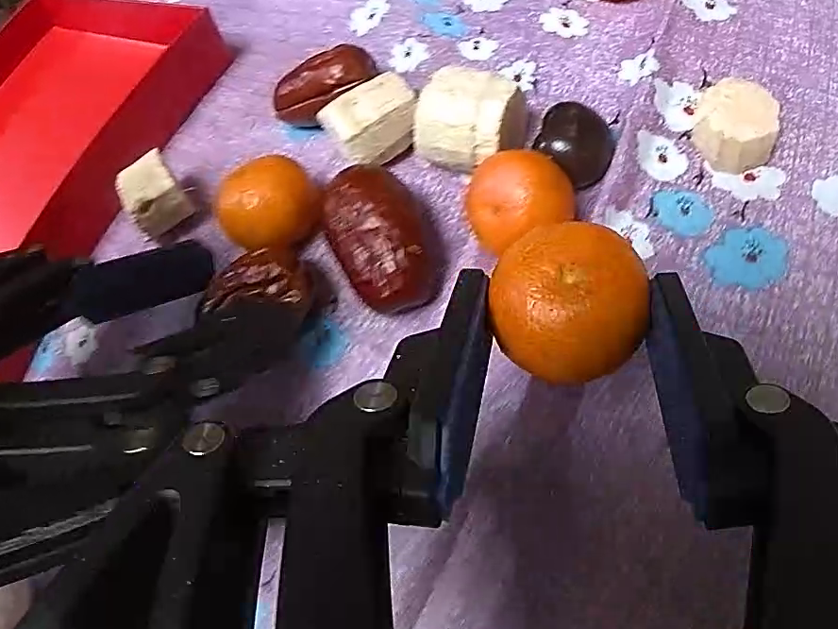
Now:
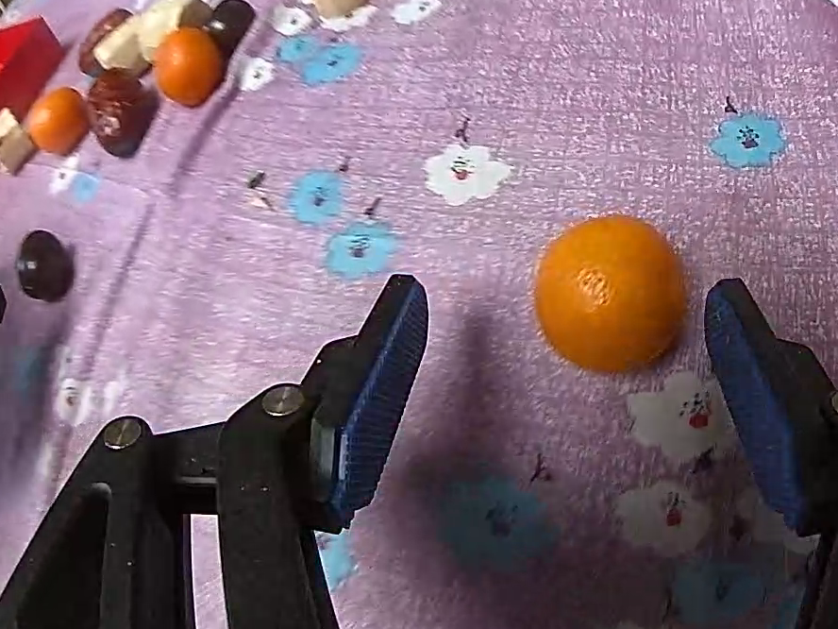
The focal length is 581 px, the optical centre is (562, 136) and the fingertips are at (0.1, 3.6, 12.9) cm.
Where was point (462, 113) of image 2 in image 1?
out of view
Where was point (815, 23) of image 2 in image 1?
out of view
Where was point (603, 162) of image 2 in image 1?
out of view
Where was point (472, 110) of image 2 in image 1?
out of view
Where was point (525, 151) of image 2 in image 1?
out of view
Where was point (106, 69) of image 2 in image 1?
[353, 158]
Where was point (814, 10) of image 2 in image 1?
out of view
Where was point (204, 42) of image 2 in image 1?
[560, 180]
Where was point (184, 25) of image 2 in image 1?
[509, 131]
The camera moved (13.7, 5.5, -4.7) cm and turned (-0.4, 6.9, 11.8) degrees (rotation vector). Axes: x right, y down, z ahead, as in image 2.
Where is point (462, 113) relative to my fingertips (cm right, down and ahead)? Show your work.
In image 1: out of view, so can't triangulate
Depth ≈ 19.2 cm
Right of the camera = (x - centre x) * depth / focal length = (462 - 562) * 19.2 / 581 = -3.3 cm
Down from the camera = (y - centre y) * depth / focal length = (113 - 136) * 19.2 / 581 = -0.8 cm
From the fingertips = (right, down, depth) - fingertips = (-3.3, -0.8, 19.2) - (0.1, 3.6, 12.9) = (-3.4, -4.4, 6.3) cm
Would the fingertips close on that exact spot? no
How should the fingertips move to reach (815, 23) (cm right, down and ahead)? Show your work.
In image 1: out of view, so can't triangulate
Depth ≈ 19.8 cm
Right of the camera ≈ 9.4 cm
Down from the camera ≈ -4.2 cm
From the fingertips = (right, down, depth) - fingertips = (9.4, -4.2, 19.8) - (0.1, 3.6, 12.9) = (9.3, -7.8, 6.9) cm
Would the fingertips close on that exact spot? no
